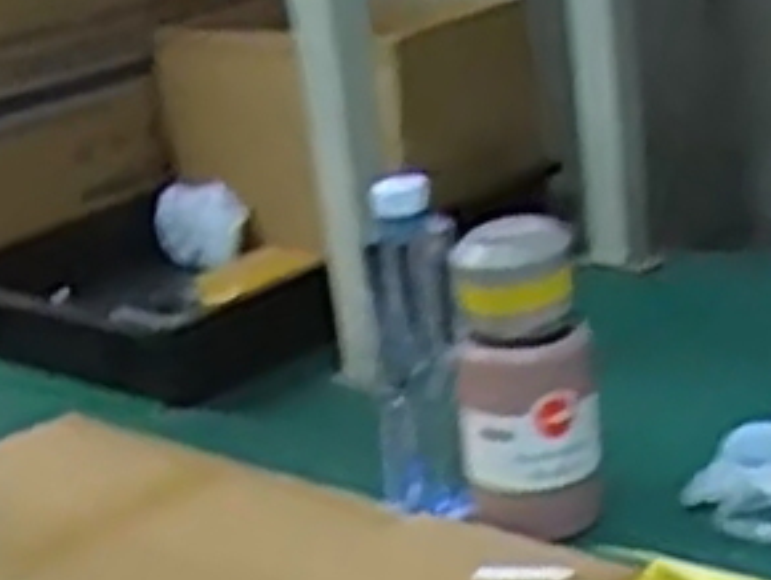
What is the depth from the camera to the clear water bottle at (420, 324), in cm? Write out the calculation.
Edges: (405, 171), (427, 514)
Physical size parallel to the image plane: about 22.9 cm
Apparent size = sqrt((427 - 405)^2 + (514 - 171)^2) = 344 px
Focal length: about 1630 px
Depth = focal length * physical size / apparent size = 1630 * 22.9 / 344 = 108.5 cm
